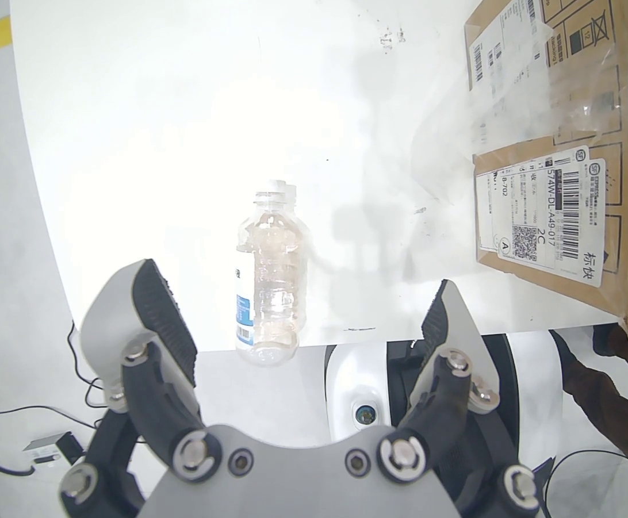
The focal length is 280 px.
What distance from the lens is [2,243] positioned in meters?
0.969

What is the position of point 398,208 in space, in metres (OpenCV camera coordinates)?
(0.089, -0.053, 0.295)

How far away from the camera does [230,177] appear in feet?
0.962

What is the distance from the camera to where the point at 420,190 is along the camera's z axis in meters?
0.292

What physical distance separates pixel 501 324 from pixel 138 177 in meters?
0.442

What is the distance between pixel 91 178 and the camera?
0.980 feet

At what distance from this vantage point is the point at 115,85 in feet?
0.922

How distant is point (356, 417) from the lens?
616 millimetres

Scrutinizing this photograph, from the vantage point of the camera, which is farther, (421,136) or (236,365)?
(236,365)

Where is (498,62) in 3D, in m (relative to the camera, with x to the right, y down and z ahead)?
(0.161, -0.170, 0.237)

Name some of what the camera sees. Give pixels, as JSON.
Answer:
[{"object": "clear plastic bottle", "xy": [271, 276]}]

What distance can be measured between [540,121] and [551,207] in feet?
0.212

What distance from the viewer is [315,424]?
3.453 ft

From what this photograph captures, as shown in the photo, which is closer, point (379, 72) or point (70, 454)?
point (379, 72)

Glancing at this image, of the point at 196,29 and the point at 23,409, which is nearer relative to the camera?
the point at 196,29

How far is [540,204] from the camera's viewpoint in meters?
0.204

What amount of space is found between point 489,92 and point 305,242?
0.226 metres

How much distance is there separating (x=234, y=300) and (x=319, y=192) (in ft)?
0.507
